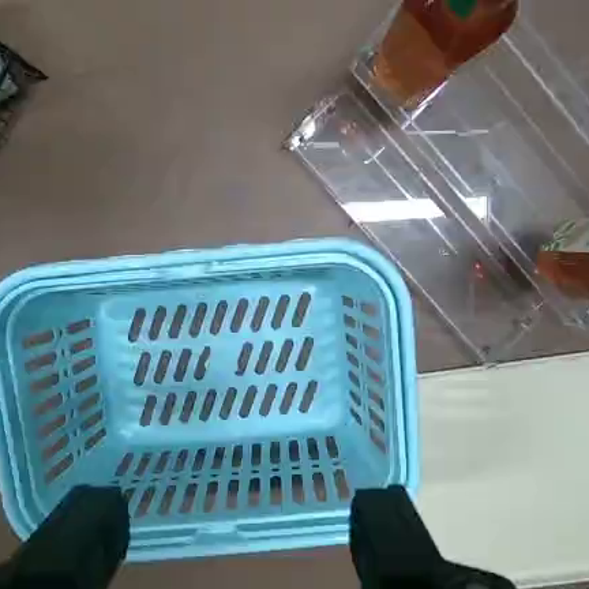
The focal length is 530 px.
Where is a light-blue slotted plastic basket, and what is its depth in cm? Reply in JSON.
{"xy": [232, 385], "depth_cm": 56.9}
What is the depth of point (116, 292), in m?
0.541
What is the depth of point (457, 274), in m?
0.552
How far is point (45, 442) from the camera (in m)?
0.440
